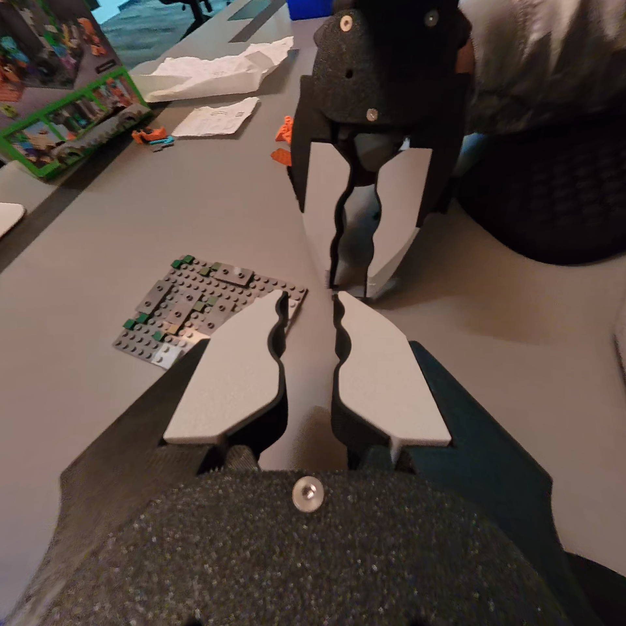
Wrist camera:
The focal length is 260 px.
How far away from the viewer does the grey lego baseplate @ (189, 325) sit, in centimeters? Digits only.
20.6
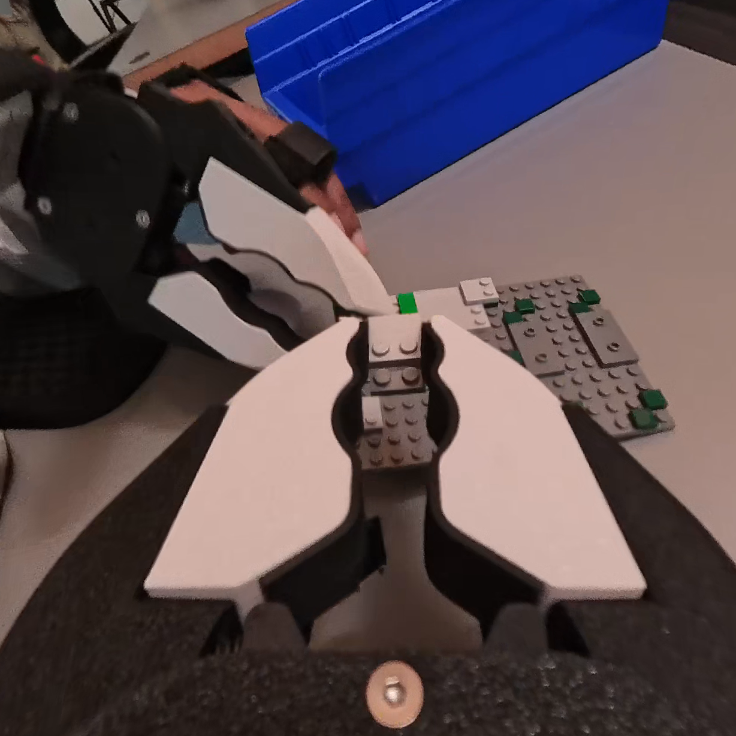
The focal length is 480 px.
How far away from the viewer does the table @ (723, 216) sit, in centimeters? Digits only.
23.7
